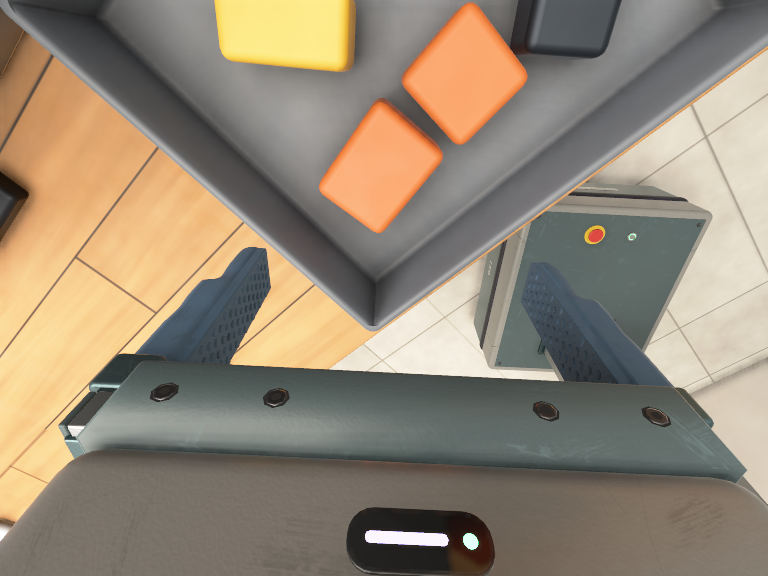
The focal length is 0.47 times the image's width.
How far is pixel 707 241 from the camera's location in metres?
1.184

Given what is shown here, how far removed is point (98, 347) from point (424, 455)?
55.9 cm

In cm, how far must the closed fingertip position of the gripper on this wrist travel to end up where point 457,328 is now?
123.9

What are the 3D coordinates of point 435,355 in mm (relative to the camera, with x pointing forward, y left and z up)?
(1430, -196, -256)

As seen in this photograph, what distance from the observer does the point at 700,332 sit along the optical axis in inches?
53.55

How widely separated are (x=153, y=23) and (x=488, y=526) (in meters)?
0.400

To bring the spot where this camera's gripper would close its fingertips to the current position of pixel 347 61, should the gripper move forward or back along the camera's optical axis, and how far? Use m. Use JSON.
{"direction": "forward", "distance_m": 0.101}

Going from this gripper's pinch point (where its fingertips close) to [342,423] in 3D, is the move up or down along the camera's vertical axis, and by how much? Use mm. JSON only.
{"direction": "down", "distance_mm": 29}

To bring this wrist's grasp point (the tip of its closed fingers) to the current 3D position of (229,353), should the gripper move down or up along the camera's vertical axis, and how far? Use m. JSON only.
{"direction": "down", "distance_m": 0.027}

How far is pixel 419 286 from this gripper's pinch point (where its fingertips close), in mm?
172

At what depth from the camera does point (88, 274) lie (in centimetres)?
42.5

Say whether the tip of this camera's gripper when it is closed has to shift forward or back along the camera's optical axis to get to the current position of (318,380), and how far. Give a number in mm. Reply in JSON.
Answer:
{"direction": "back", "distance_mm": 89}

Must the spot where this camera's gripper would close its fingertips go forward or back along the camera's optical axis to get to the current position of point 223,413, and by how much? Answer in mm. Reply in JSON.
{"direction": "back", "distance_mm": 97}

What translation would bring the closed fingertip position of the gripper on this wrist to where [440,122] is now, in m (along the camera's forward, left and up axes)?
(0.126, -0.038, 0.122)

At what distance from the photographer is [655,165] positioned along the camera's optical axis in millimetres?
1071

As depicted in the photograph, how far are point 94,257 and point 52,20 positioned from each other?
23.9 cm

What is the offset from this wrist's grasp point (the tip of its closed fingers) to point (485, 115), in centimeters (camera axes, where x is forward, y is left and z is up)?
(12.2, -7.1, 12.5)

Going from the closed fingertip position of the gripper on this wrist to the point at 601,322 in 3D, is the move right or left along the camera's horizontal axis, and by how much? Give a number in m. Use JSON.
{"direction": "right", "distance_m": 0.064}

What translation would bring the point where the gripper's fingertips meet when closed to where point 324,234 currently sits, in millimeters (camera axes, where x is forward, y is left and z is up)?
(222, 67, 49)

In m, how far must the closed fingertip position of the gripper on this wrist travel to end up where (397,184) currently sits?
0.169
